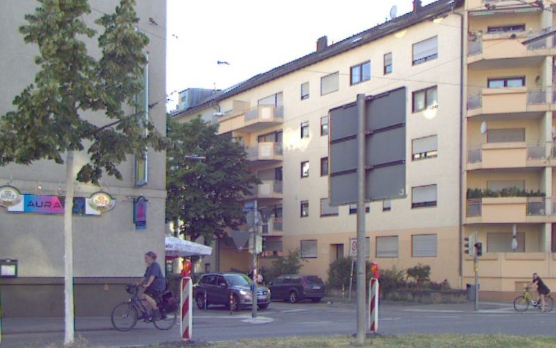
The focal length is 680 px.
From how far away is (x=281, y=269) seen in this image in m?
46.7

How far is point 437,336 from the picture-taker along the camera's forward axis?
41.0 feet

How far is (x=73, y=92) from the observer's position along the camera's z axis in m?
9.37

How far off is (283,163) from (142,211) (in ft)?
102

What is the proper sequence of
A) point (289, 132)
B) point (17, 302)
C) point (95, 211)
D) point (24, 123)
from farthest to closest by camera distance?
point (289, 132)
point (95, 211)
point (17, 302)
point (24, 123)

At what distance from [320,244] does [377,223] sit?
5835mm

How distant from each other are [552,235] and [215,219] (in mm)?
21876

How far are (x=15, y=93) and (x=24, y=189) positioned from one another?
36.8 ft

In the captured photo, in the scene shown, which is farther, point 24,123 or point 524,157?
point 524,157

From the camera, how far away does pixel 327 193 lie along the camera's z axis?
43.4ft

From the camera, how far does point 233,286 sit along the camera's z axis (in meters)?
29.6

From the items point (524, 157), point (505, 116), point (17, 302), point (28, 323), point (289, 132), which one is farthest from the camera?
point (289, 132)

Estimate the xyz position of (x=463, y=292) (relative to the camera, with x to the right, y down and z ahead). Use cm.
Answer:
(805, 497, 3010)

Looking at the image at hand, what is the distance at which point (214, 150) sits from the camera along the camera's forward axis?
4943cm

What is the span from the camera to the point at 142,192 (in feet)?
71.6

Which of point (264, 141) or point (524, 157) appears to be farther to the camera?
point (264, 141)

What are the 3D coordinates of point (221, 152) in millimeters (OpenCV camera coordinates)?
(-4087, -1447, 48844)

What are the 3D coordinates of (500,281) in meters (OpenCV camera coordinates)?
(11.61, 5.45, 36.36)

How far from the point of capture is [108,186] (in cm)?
2111

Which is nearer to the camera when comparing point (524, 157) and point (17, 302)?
point (17, 302)

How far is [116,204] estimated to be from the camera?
21253 mm

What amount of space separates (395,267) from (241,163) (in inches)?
844

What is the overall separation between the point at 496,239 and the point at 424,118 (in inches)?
311
